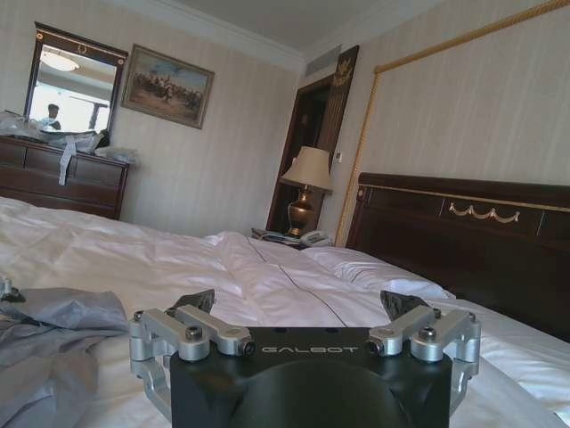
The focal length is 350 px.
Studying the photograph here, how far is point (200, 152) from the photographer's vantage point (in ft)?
12.38

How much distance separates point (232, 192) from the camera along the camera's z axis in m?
3.96

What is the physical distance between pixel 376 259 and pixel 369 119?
44.77 inches

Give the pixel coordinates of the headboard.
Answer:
(463, 232)

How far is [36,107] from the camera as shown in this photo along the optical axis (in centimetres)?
314.1

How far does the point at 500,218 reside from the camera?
1.47 meters

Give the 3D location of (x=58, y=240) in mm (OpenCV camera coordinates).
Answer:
(-768, 82, 1199)

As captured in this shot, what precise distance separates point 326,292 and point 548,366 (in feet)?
1.94

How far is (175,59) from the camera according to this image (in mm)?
3534

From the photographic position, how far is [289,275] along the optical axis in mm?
1221

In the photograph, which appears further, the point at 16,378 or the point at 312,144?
the point at 312,144

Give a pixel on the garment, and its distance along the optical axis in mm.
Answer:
[53, 342], 561 mm

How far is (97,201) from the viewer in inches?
119.44

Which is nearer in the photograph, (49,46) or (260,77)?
(49,46)

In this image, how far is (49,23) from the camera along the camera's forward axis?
10.249 feet

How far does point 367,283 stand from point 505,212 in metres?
0.65

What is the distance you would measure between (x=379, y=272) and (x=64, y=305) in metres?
1.37

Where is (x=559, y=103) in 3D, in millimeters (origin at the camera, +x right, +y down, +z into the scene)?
(1121, -452, 1386)

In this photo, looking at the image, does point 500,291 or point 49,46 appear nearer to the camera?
point 500,291
